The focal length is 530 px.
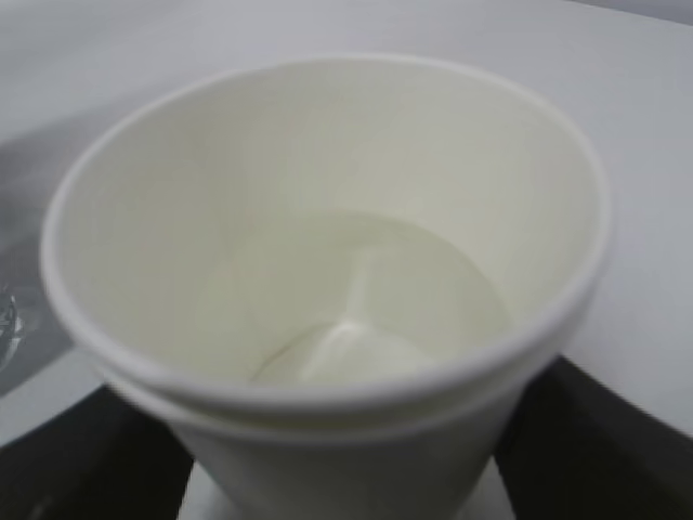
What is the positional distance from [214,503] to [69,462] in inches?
2.53

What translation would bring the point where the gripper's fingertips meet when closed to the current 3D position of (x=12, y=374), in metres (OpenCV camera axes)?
(-0.097, 0.013, 0.034)

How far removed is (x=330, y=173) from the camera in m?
0.12

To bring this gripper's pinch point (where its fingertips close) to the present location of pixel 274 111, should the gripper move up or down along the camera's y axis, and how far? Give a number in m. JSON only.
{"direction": "up", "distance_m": 0.052}

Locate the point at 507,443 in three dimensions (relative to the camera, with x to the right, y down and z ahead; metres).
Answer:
(0.031, 0.040, 0.105)

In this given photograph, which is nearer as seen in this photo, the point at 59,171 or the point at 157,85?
the point at 59,171

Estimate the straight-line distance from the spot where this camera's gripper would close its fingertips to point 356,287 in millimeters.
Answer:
21

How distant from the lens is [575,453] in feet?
0.26

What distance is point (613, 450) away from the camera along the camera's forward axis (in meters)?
0.07

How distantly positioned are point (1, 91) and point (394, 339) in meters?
0.30

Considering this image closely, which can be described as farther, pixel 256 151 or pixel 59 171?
pixel 59 171

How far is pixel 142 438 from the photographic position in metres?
0.09

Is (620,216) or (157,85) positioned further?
(157,85)

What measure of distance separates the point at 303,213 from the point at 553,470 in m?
0.07

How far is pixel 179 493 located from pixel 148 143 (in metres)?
0.07

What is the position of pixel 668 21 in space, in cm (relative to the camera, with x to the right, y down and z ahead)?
(19.7, -13.5, 32.9)

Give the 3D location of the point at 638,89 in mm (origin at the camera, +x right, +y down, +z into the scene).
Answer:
(143, -74, 264)

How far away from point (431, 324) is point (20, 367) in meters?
0.12

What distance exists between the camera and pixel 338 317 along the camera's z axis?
14.4cm

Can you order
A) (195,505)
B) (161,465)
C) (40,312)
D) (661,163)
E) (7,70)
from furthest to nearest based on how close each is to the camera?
1. (7,70)
2. (661,163)
3. (40,312)
4. (195,505)
5. (161,465)

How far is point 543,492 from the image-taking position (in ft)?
0.30

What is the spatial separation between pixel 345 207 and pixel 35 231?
0.485 ft

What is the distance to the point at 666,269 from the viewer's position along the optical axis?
0.17 metres

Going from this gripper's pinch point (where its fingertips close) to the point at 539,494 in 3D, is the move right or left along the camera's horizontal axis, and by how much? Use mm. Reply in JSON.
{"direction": "right", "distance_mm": 34}

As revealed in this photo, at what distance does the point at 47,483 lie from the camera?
0.06m

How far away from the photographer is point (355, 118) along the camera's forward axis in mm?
109

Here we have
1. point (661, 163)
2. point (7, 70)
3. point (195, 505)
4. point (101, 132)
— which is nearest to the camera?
point (195, 505)
